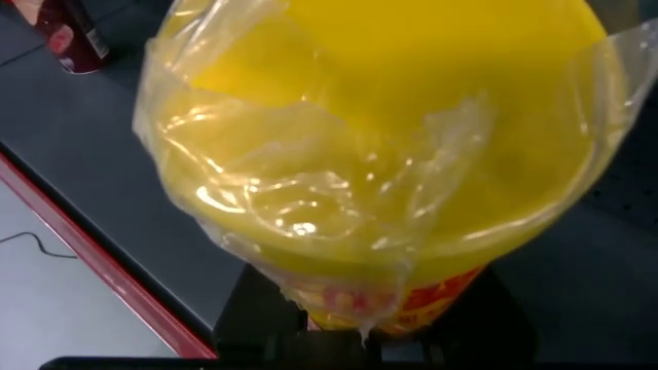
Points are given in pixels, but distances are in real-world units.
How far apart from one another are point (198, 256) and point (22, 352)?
1.313 meters

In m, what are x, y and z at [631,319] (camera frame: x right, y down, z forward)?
(0.226, 0.100, 0.248)

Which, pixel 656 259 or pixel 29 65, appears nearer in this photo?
pixel 656 259

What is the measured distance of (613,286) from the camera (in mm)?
262

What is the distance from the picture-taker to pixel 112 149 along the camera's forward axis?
354 mm

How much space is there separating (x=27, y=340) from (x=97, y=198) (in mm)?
1232

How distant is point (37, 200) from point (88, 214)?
0.062 metres

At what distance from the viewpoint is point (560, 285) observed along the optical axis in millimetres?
263

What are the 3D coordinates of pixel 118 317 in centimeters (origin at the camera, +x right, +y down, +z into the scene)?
(-70.2, 44.7, 112.9)

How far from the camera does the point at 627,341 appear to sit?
9.38 inches

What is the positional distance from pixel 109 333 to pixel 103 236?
41.94 inches

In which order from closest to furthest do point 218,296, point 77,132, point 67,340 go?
point 218,296
point 77,132
point 67,340

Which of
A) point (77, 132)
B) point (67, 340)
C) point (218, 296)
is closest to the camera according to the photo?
point (218, 296)

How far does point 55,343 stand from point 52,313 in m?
0.105

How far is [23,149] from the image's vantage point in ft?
1.166

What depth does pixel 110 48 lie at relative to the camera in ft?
1.482

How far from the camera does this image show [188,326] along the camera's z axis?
0.249 metres

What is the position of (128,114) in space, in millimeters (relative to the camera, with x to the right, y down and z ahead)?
(-230, -81, 387)

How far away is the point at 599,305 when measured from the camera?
9.98 inches

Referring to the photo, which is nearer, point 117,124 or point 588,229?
point 588,229

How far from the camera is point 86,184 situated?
1.072 feet

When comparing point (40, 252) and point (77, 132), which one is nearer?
point (77, 132)

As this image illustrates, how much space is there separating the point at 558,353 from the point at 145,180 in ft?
1.231
